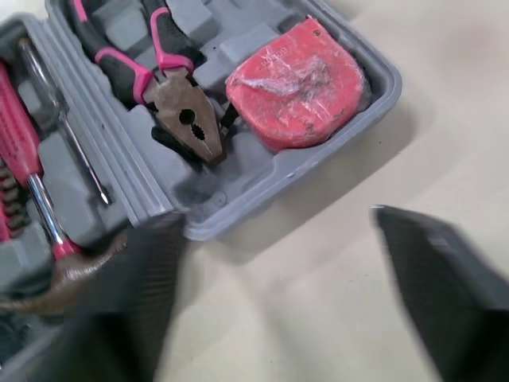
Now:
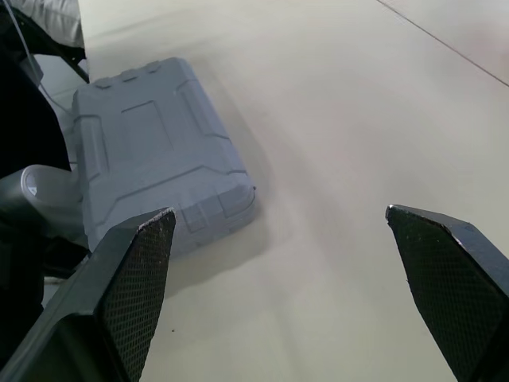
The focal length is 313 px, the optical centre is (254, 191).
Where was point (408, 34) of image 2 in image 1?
out of view
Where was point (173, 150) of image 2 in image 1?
out of view
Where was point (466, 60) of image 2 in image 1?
out of view
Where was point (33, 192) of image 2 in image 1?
out of view
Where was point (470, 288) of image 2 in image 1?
on the gripper
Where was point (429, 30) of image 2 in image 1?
out of view
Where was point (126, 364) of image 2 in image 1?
on the gripper
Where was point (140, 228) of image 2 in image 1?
on the gripper
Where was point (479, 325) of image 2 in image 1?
on the gripper
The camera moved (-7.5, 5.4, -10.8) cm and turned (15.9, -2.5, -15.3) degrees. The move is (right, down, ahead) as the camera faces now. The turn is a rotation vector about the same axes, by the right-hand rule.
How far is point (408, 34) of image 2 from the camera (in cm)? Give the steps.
Match in image 1: out of view, so can't triangulate
Depth by eye ≈ 35.3 cm
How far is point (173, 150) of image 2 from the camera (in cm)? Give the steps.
Match in image 1: out of view, so can't triangulate
Depth by eye ≈ 24.0 cm
